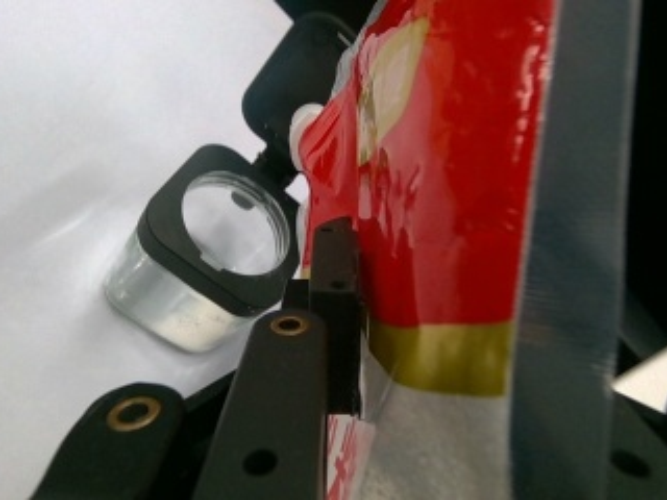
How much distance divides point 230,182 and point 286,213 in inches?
1.31

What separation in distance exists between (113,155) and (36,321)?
0.115 meters

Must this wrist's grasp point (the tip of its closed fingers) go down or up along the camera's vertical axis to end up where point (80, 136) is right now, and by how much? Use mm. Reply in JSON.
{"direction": "up", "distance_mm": 72}

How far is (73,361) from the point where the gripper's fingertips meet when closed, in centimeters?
18.5

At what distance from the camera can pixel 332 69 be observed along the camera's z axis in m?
0.205

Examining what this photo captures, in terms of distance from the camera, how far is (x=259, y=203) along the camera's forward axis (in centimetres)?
24.3

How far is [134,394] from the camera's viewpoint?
0.065 meters

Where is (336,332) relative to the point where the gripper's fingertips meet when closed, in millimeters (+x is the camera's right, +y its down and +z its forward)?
(-9, 14, -25)

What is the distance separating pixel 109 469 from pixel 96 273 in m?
0.221

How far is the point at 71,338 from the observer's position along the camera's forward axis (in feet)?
0.744

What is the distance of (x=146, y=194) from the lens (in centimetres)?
28.8

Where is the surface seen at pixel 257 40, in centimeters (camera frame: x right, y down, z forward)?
(-7.1, -19.6, 42.2)

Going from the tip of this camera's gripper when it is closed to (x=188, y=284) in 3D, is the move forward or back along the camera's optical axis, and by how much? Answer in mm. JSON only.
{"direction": "forward", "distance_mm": 88}

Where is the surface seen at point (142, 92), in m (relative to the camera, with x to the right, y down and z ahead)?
(-0.135, -0.112, 0.319)

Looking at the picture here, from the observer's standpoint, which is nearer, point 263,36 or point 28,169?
point 28,169

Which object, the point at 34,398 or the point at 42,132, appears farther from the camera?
the point at 42,132

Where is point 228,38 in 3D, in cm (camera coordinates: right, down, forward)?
(-9.3, -18.8, 39.9)

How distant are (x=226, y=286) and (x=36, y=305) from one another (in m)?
0.105

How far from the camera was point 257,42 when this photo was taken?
1.381 feet

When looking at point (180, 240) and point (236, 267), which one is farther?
point (236, 267)

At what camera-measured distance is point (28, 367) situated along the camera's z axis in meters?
0.210

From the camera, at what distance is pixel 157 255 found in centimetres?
19.4

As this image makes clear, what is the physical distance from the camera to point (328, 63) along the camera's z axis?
20.5cm

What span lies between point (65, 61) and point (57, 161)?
79 mm

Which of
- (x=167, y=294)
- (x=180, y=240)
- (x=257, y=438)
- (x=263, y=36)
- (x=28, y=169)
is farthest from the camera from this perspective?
(x=263, y=36)

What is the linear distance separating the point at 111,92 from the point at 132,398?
0.297 metres

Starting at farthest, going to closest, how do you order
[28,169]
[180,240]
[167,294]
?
[28,169], [167,294], [180,240]
